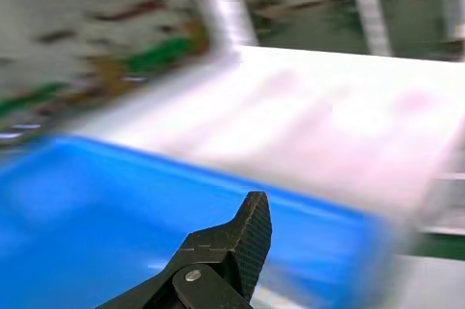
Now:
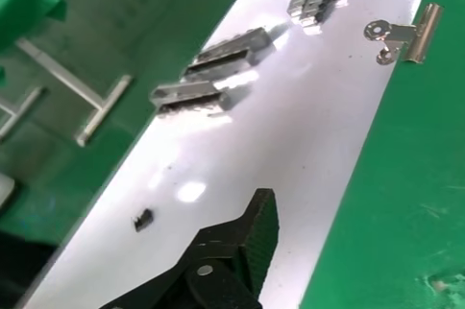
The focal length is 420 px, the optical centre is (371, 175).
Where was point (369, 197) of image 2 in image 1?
out of view
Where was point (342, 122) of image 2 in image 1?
out of view
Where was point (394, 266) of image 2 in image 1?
out of view
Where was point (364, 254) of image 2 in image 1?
out of view
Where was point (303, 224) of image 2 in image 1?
out of view
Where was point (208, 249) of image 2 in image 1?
on the gripper
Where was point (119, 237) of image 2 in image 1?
out of view
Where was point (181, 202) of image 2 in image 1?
out of view
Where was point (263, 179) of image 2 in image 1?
out of view
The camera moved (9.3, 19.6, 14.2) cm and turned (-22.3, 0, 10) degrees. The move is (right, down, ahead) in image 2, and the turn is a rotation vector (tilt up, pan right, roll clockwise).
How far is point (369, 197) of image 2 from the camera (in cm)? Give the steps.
Match in image 1: out of view, so can't triangulate
Depth ≈ 28.9 cm
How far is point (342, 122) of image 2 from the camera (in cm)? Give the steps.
Match in image 1: out of view, so can't triangulate
Depth ≈ 50.7 cm
